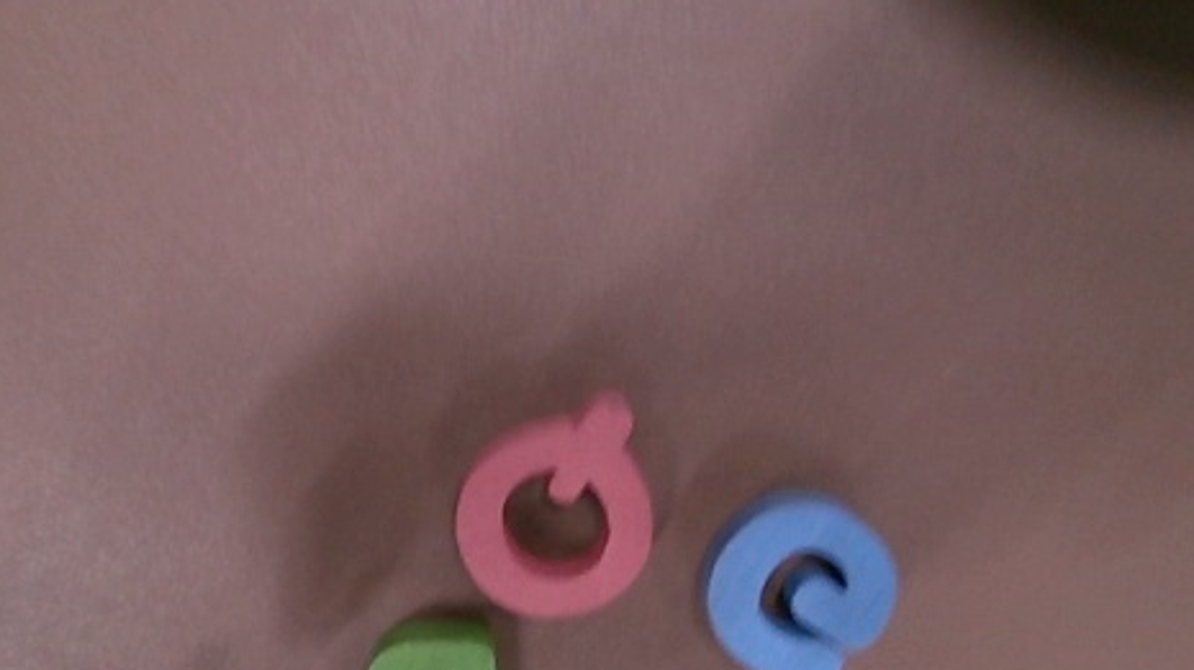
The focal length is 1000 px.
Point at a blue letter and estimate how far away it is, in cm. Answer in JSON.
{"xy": [802, 589], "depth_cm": 16.9}
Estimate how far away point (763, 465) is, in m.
0.172
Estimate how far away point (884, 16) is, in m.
0.158
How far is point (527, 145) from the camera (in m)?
0.163
